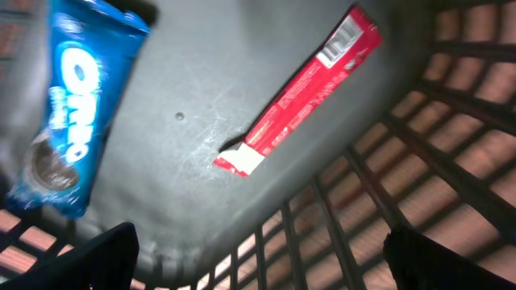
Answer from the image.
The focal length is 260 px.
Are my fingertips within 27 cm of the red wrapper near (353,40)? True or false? True
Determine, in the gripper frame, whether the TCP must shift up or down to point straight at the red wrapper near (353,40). Up
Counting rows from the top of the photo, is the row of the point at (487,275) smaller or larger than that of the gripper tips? Larger
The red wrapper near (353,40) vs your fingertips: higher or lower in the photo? Higher
